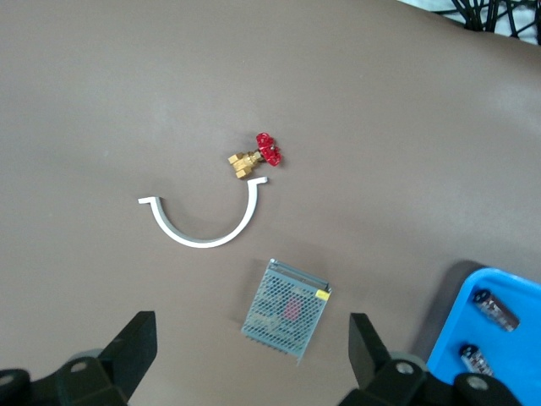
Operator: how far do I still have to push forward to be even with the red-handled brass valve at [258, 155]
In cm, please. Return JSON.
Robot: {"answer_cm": 32.3}
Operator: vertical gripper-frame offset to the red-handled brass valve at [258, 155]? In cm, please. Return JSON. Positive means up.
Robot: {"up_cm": 10.9}
